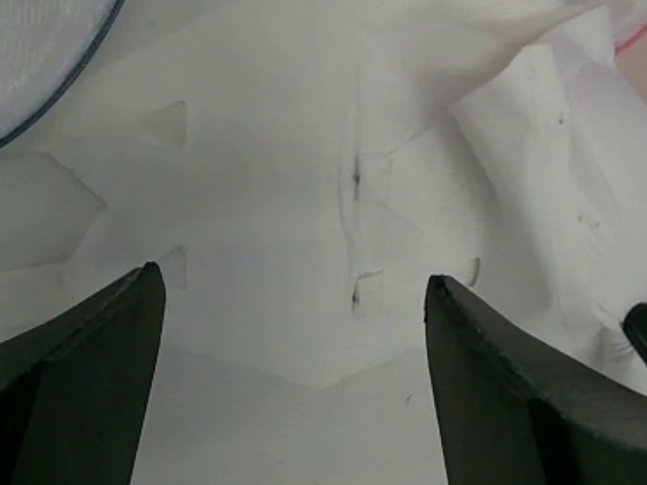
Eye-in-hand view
If I'm looking through this camera, how far away is the spot at 173,182, in inches? Answer in JSON. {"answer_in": 9.5}
the depth at the spot at 14,6, in inches? Answer in JSON. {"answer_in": 7.4}
distance the spot at 299,136 and the spot at 283,250
Use inches. Answer in JSON. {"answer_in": 1.8}
please estimate depth for the spot at 299,136
Use inches. Answer in JSON. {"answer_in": 10.5}
